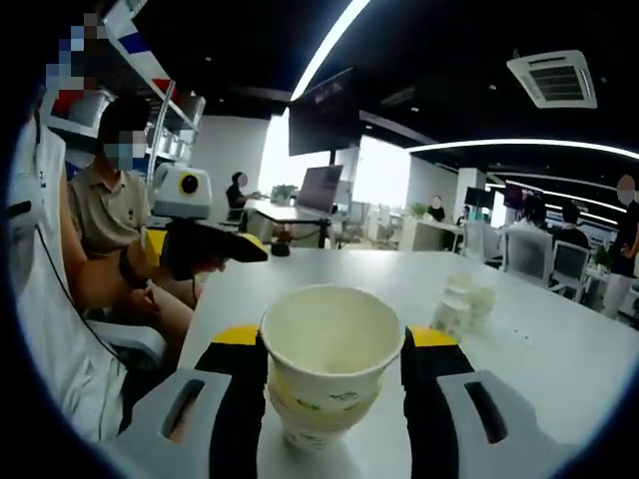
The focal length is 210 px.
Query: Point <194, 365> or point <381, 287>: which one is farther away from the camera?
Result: Point <381, 287>.
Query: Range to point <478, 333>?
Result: ~31.7 centimetres.
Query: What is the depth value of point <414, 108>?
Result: ~353.6 centimetres.
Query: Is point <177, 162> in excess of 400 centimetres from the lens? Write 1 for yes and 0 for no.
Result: 0
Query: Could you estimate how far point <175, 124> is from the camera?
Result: ~225.5 centimetres.
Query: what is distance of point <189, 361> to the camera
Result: ~18.6 centimetres.
